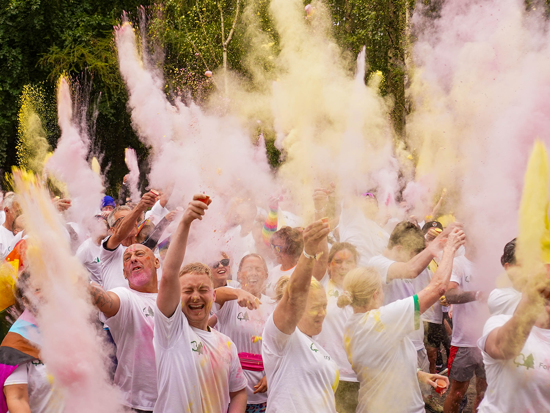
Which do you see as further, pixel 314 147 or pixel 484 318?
pixel 314 147

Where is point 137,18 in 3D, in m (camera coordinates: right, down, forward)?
(-4.28, -5.80, 16.27)

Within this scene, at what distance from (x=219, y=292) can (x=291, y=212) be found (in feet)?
10.1

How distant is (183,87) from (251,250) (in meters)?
9.83

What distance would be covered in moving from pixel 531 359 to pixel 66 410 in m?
2.38

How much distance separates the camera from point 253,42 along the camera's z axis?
1307 cm

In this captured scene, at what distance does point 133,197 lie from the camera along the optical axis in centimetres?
1452

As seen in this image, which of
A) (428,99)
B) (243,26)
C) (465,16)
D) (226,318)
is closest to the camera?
(226,318)

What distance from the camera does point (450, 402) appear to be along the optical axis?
4.72m

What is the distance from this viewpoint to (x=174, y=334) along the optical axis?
277 centimetres

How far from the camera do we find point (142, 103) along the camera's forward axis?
1282 centimetres

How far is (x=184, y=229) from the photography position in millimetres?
2713

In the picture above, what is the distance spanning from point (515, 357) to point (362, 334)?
2.69 ft

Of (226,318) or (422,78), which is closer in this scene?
(226,318)

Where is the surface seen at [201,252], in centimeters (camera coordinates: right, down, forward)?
(-70, 44, 502)

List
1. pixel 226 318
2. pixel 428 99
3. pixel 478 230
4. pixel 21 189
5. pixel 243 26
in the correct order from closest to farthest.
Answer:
1. pixel 21 189
2. pixel 226 318
3. pixel 478 230
4. pixel 428 99
5. pixel 243 26

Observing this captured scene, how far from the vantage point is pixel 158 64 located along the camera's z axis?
1537cm

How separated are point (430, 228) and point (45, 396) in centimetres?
360

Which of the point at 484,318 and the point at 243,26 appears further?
the point at 243,26

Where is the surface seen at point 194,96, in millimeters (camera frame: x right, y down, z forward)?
(-2053, -2800, 13502)

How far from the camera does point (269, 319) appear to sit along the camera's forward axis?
111 inches

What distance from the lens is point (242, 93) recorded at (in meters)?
11.8

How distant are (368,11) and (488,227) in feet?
30.2
